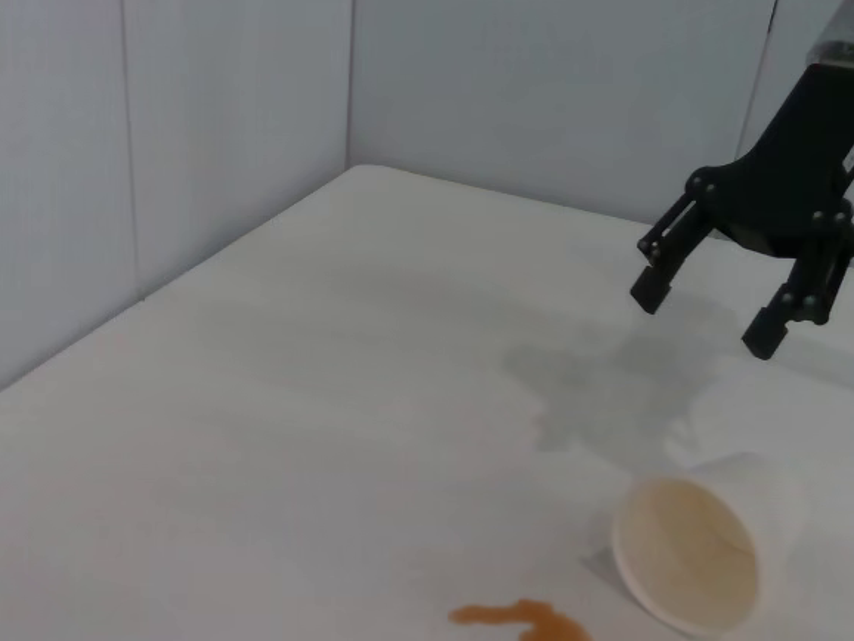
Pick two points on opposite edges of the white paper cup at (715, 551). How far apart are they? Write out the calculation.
Real size ≈ 7.3 cm
Edge pixels: (691, 469), (738, 625)
Size in pixels = √((738 − 691)² + (625 − 469)²) = 163 px
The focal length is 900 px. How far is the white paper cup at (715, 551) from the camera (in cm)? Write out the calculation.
Depth = focal length × real size / size in pixels = 900 × 7.3 / 163 = 40.3 cm
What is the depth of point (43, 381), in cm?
52.3
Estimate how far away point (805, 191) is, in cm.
43.6
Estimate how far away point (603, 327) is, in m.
0.691
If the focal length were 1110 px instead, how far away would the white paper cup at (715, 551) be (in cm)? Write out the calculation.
Depth = focal length × real size / size in pixels = 1110 × 7.3 / 163 = 49.7 cm
